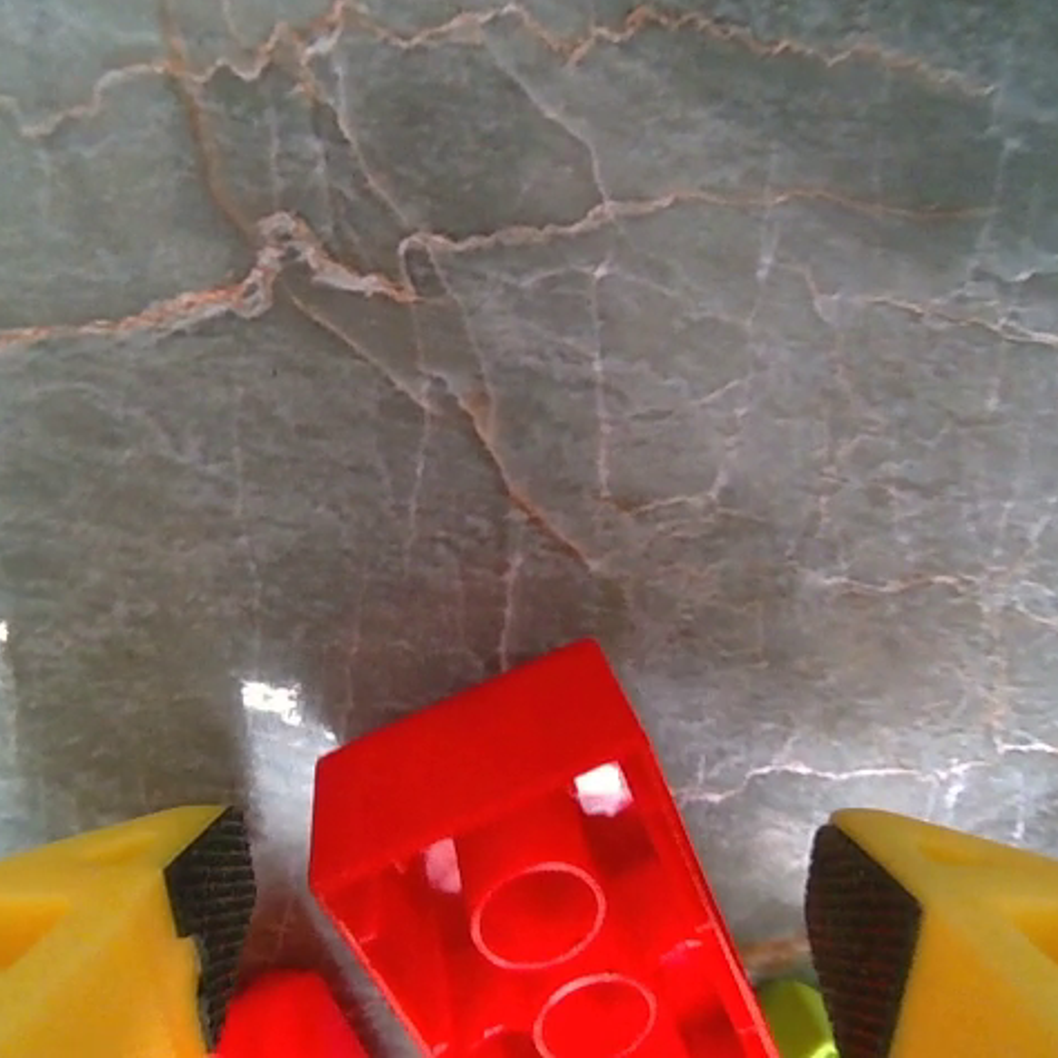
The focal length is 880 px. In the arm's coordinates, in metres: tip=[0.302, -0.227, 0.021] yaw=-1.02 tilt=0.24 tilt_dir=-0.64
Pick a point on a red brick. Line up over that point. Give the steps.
Red brick: at (485, 813)
Spot straight below the gripper: (529, 849)
Offset right in the image: about -0.006 m
Offset up in the image: about 0.014 m
Image right, in the arm's axes = (cos(yaw), sin(yaw)) = (cos(-1.02), sin(-1.02)) = (0.523, -0.852)
Image up, in the arm's axes = (-sin(yaw), cos(yaw)) = (0.852, 0.523)
Move = offset right * image right + offset up * image up = -0.006 * (0.523, -0.852) + 0.014 * (0.852, 0.523) = (0.009, 0.012) m
New position = tip + move = (0.302, -0.227) + (0.009, 0.012) = (0.311, -0.215) m
Length of the move = sqrt(0.009^2 + 0.012^2) = 0.015 m
Already lined up (within 0.02 m)? 0.015 < 0.02, so yes
